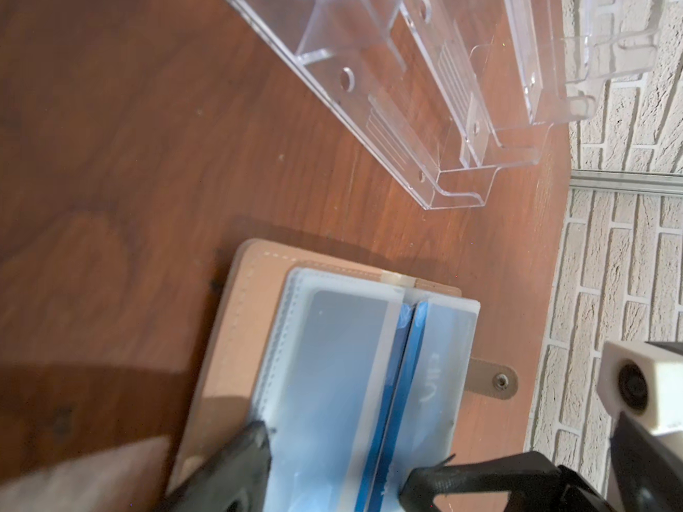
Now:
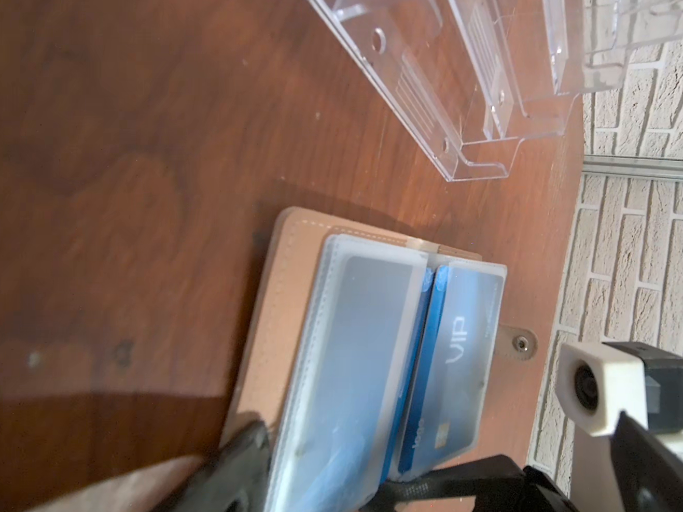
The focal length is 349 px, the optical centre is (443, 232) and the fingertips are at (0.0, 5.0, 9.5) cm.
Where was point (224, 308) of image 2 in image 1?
[176, 360]
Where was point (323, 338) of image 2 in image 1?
[283, 375]
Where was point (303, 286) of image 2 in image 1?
[262, 320]
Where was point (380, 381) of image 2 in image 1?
[351, 420]
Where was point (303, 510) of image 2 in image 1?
out of view
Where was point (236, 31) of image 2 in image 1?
[190, 82]
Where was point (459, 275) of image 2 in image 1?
[436, 312]
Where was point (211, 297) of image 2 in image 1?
[162, 349]
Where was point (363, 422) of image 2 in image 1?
[330, 465]
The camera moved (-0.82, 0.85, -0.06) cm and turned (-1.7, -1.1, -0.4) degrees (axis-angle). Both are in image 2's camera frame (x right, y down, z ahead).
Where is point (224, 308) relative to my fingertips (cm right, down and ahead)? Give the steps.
In image 1: (176, 360)
Lens distortion: small
With the camera's turn undone = (176, 360) rotated by (1.7, 1.1, 0.4) degrees = (188, 345)
Parallax in y = 345 - 308 = 37 px
Pixels from centre = 345 - 232 = 113 px
Depth = (focal length * move down - pixels from centre * move ahead) / parallax = (349 * 0.85 - 113 * (-0.06)) / 37 = (296.65 - (-6.78)) / 37 = 303.43 / 37 = 8.2 cm
Right of the camera = (x - centre x) * depth / focal length = (224 - 443) * 8.2 / 349 = -5.1 cm
Down from the camera = (y - centre y) * depth / focal length = (308 - 232) * 8.2 / 349 = 1.8 cm
From the fingertips = (right, down, depth) - fingertips = (-5.1, 1.8, 8.2) - (0.0, 5.0, 9.5) = (-5.1, -3.2, -1.3) cm
If I closed now, would that point be between the fingertips? no
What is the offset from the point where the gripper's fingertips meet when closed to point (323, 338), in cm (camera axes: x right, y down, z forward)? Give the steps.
In image 1: (283, 375)
Lens distortion: small, but non-square pixels can throw off triangulation
Estimated depth ≈ 10.5 cm
Right of the camera ≈ -3.6 cm
Down from the camera ≈ 3.0 cm
From the fingertips = (right, down, depth) - fingertips = (-3.6, 3.0, 10.5) - (0.0, 5.0, 9.5) = (-3.6, -2.0, 1.0) cm
If I closed now, would that point be between the fingertips? no
